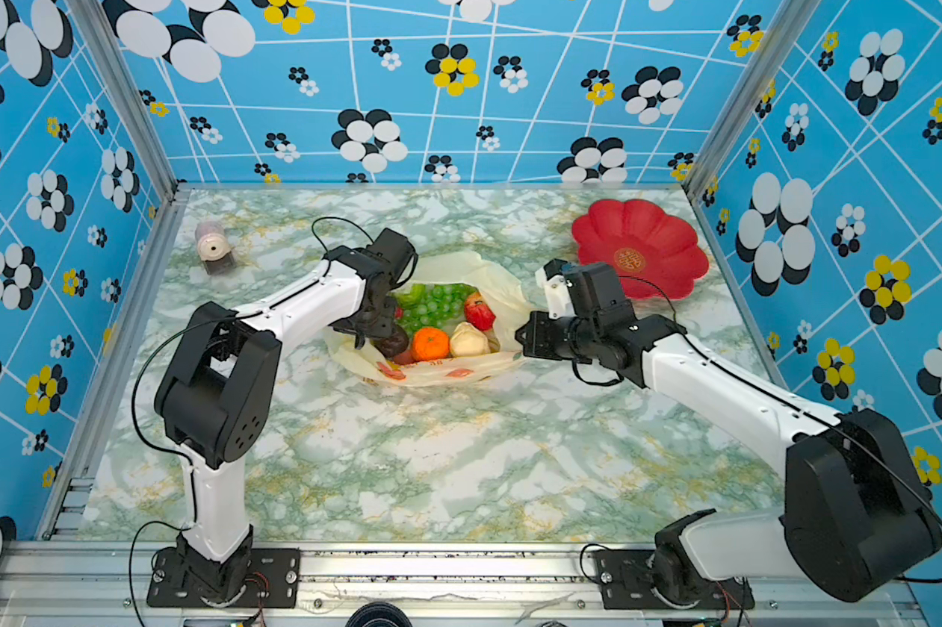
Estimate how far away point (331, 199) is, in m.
1.20
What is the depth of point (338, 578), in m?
0.77
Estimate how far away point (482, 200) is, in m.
1.21
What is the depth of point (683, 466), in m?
0.85
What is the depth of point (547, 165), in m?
1.24
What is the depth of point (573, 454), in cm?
86.6
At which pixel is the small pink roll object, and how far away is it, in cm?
(213, 241), 102.9 cm
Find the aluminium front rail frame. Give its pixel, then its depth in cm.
(469, 606), 73.7 cm
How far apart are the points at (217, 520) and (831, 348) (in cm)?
94.9
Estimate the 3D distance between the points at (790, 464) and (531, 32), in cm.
78.1
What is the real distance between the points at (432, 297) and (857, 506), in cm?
64.4
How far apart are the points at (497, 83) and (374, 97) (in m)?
0.24
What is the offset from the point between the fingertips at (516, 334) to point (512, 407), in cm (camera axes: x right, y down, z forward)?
-0.3, 12.5, 2.1
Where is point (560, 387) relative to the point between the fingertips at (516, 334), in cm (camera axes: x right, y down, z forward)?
8.3, 9.7, 4.0
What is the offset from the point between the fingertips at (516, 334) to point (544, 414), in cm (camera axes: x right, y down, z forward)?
4.8, 13.3, 1.2
